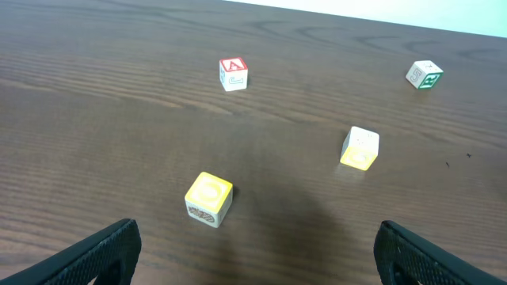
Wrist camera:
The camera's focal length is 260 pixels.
Q1. If the cream block near (360, 148) slid a bit leftward in the camera's view, would the room between it and the gripper become smaller or larger?
A1. Smaller

Q2. To set a cup at the far right of the pair in the image, next to which object should it go, the yellow block near (209, 199) or the green-marked white block near (425, 74)?
A2. The green-marked white block

Q3. Suppose the cream block near (360, 148) is dragged straight away from the yellow block near (209, 199). Which way does it move in the camera's view, left or right?
A3. Right

Q4. If a waterline drawn on the image rose steadily from its bottom edge, which of the cream block near (360, 148) or the yellow block near (209, 199) would it reach first?
A4. The yellow block

Q5. If a second camera were placed far out along the first camera's view direction, facing back at it, which object would it see as more distant, the yellow block near (209, 199) or the green-marked white block near (425, 74)?
A5. The yellow block

